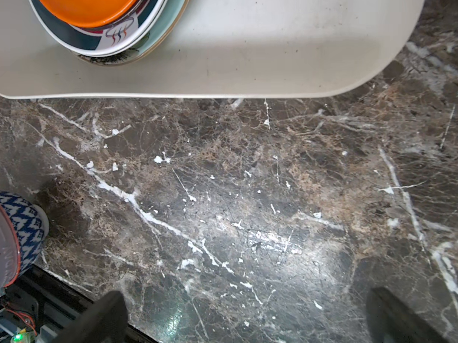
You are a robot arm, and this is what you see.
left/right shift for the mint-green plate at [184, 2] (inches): left by 2.0
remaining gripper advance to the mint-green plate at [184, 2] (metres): 0.189
